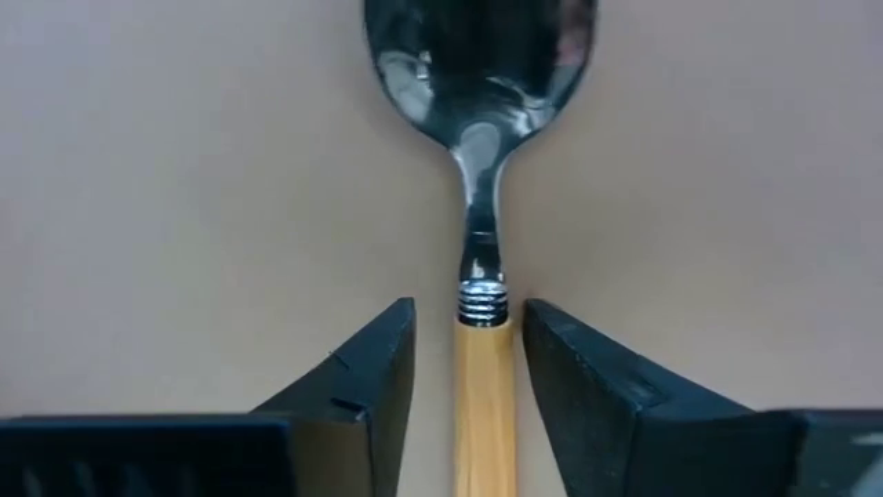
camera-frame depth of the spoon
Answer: 3.4 in
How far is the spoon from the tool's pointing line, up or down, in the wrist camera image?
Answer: 2.3 in up
